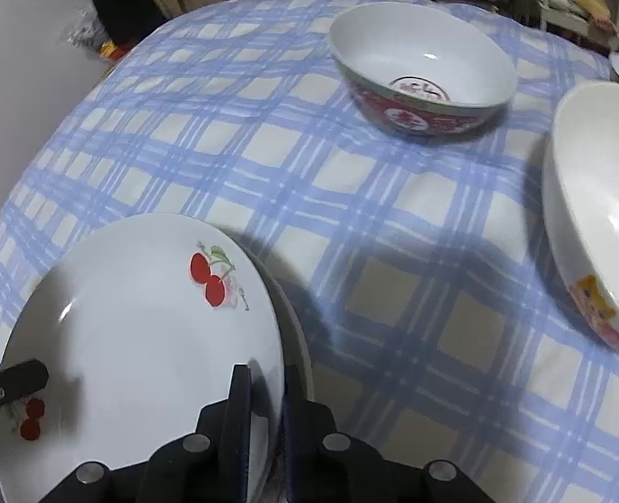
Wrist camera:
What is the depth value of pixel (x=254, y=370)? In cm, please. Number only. 12.0
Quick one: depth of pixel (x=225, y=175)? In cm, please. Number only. 21.0
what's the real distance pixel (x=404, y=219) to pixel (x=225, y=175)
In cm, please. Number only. 11.2
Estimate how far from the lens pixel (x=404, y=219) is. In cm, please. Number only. 17.3
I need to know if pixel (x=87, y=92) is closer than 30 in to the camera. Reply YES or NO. NO
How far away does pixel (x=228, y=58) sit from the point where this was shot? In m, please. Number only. 0.294
